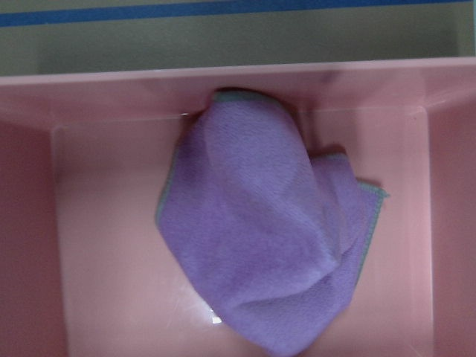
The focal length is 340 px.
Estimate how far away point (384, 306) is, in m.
0.29
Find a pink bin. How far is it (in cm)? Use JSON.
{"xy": [93, 284], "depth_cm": 27.2}
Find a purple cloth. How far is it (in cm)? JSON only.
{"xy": [266, 226], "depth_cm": 21.7}
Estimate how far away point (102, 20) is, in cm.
26.8
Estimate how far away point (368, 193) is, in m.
0.27
